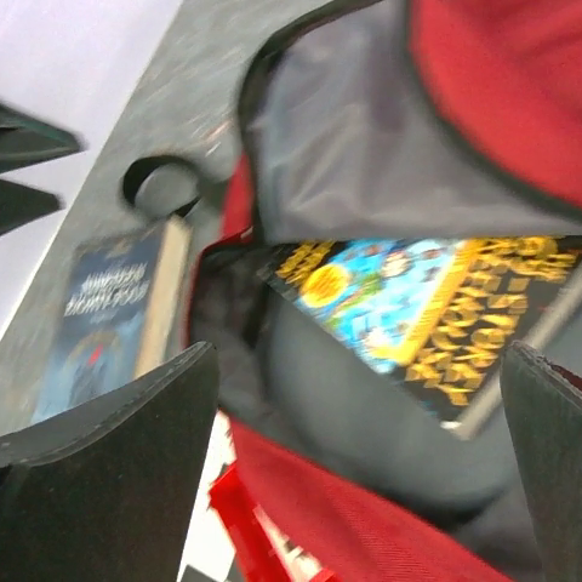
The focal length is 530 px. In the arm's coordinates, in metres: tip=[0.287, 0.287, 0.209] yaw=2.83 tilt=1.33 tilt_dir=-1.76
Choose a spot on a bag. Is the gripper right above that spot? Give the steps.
Bag: pixel (468, 118)
Where the gripper would land: (483, 427)
Offset right in the picture ~ 0.020 m, ignoring height (the point only appears left of the landing spot because of the viewpoint)
Offset up in the picture ~ 0.147 m
Picture right, in the arm's axes = (cos(yaw), sin(yaw)) = (cos(2.83), sin(2.83)) = (-0.952, 0.307)
Picture up, in the arm's axes = (-sin(yaw), cos(yaw)) = (-0.307, -0.952)
Move = offset right * picture right + offset up * picture up = 0.020 * (-0.952, 0.307) + 0.147 * (-0.307, -0.952) = (-0.064, -0.134) m
Goal = tip + move = (0.287, 0.287) + (-0.064, -0.134) = (0.223, 0.153) m
Distance to move = sqrt((-0.064)**2 + (-0.134)**2) = 0.148 m
Lined up (within 0.02 m)? 0.148 >= 0.02, so no
